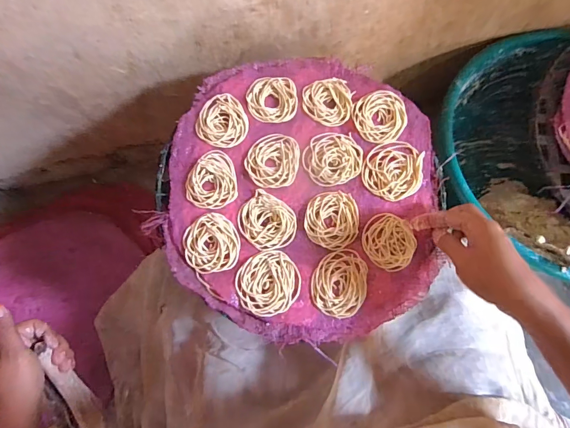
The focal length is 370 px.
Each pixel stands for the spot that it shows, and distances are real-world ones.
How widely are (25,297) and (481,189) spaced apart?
2.991ft

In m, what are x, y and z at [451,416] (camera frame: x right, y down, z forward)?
(0.182, 0.221, 0.402)

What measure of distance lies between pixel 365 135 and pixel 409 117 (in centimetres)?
6.5

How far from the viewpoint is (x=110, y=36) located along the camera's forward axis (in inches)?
18.79

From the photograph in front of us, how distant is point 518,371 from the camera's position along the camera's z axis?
561mm

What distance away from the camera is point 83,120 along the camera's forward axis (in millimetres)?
613

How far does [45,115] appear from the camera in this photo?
579 millimetres

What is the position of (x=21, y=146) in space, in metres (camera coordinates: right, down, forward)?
(-0.453, -0.116, 0.633)

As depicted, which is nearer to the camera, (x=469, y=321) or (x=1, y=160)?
(x=469, y=321)

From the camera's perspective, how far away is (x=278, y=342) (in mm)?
403

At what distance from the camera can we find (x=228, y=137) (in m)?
0.476

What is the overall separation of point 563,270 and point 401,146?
300 millimetres

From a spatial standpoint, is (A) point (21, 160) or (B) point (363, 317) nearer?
(B) point (363, 317)

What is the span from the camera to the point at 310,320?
16.15 inches

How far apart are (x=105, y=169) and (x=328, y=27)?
1.620 ft

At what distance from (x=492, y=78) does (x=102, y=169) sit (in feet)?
2.578

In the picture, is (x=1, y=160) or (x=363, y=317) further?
(x=1, y=160)

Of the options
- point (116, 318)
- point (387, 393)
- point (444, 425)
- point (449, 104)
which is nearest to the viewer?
point (444, 425)

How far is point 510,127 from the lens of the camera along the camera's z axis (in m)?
0.783

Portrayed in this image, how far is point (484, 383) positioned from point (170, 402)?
16.04 inches

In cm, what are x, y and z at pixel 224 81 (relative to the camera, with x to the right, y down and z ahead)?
(-8.3, -18.0, 50.1)

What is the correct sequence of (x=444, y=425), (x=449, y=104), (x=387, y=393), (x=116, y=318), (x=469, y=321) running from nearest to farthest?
(x=444, y=425), (x=387, y=393), (x=469, y=321), (x=449, y=104), (x=116, y=318)

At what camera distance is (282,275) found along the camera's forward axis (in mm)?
421
